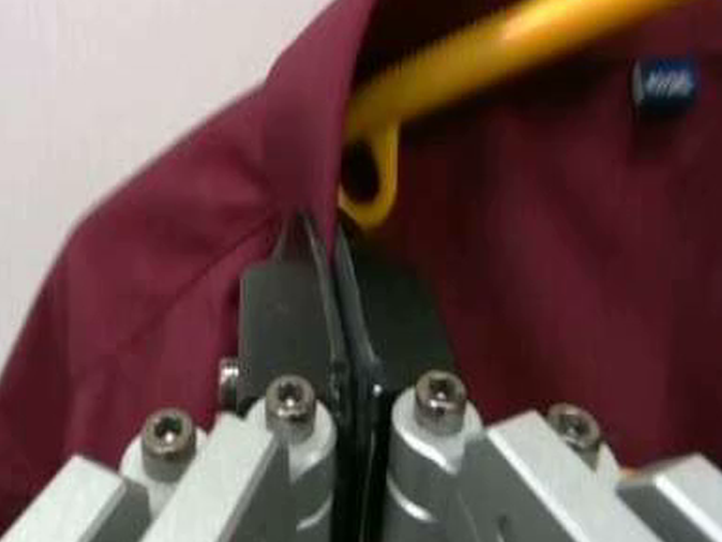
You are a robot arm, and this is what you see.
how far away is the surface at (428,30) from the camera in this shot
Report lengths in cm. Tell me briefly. The surface at (428,30) has a depth from the camera of 17.2 centimeters.
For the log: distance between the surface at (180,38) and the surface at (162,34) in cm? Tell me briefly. A string stretched from the surface at (180,38) to the surface at (162,34) would measure 2.0 centimeters.
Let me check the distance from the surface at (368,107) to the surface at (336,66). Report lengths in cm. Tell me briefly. The distance from the surface at (368,107) to the surface at (336,66) is 2.9 centimeters.
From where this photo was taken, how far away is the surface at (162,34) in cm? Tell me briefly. In camera coordinates, the surface at (162,34) has a depth of 56.6 centimeters.
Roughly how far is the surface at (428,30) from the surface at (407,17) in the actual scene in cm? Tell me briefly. The distance separating the surface at (428,30) and the surface at (407,17) is roughly 0.9 centimeters.
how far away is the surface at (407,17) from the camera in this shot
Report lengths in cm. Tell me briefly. The camera is separated from the surface at (407,17) by 16.5 centimeters.
